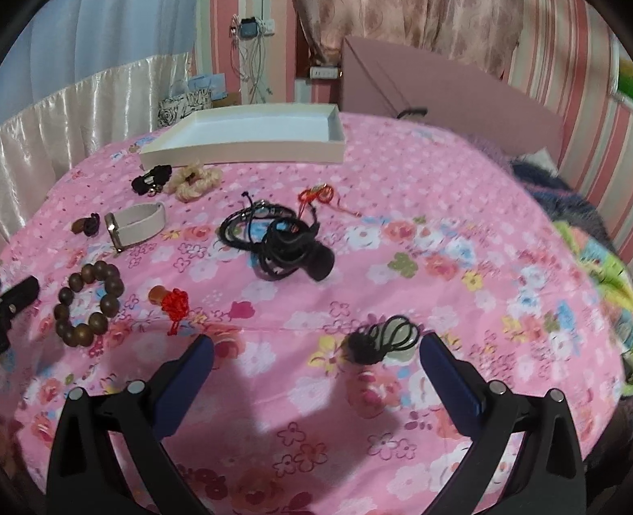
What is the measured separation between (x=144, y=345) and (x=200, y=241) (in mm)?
111

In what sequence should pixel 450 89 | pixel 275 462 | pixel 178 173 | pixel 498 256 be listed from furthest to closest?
pixel 450 89, pixel 178 173, pixel 498 256, pixel 275 462

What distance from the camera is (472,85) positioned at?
996mm

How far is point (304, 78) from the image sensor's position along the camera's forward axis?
3.525 ft

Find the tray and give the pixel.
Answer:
[250, 137]

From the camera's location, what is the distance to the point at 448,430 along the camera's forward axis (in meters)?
0.114

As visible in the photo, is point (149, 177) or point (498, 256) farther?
point (149, 177)

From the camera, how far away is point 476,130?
1.161 m

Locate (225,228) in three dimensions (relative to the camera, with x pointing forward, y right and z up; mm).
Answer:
(226, -86, 28)

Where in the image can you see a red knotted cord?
(318, 195)

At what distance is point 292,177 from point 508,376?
0.314 m

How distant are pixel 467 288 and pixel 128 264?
31.9 centimetres

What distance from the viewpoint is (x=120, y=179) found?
307 millimetres

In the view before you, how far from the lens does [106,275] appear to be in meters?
0.170

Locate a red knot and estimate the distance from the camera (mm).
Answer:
[171, 301], 150 mm

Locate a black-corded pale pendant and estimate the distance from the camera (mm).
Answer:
[386, 339], 147 mm

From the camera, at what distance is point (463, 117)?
1.116 metres

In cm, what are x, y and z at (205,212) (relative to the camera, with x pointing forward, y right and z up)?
(24.8, -12.0, 4.9)

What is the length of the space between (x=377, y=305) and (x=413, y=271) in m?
0.050

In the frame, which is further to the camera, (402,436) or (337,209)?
(337,209)

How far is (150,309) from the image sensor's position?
16.4cm

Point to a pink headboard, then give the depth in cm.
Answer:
[436, 88], 102.2 cm
